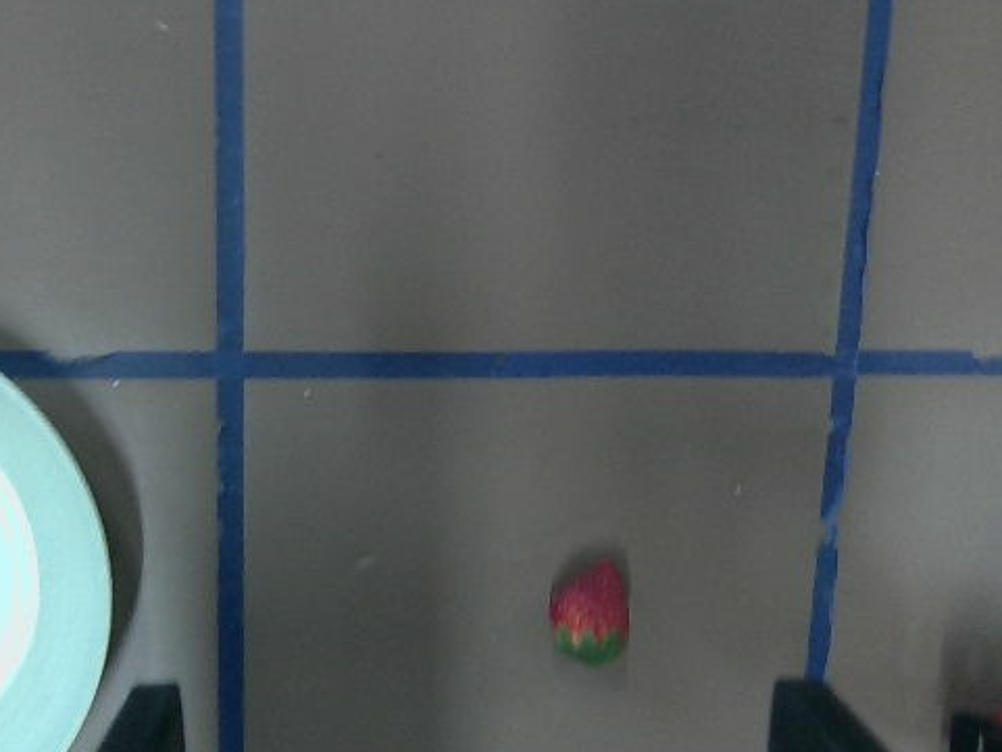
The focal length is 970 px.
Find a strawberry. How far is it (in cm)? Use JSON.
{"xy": [588, 609], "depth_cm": 36.0}
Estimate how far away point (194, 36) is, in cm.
33.0
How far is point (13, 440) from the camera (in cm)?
33.1
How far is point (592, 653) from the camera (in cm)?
36.3
